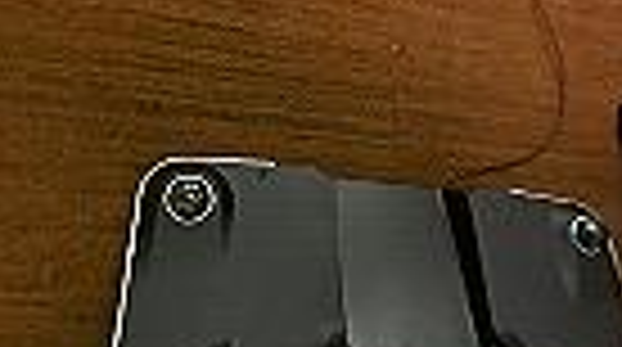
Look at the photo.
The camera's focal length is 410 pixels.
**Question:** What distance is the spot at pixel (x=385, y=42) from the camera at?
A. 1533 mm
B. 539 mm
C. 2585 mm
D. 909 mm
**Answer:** D. 909 mm

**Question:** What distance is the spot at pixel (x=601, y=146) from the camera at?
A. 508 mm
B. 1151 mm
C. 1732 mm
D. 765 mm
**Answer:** D. 765 mm

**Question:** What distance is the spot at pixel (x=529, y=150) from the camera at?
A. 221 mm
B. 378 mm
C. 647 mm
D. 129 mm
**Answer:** C. 647 mm

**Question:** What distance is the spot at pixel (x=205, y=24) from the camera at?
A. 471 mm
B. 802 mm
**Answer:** B. 802 mm

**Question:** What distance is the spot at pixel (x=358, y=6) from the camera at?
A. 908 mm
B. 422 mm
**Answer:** A. 908 mm

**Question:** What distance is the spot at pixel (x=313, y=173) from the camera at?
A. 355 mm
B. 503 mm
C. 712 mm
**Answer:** B. 503 mm

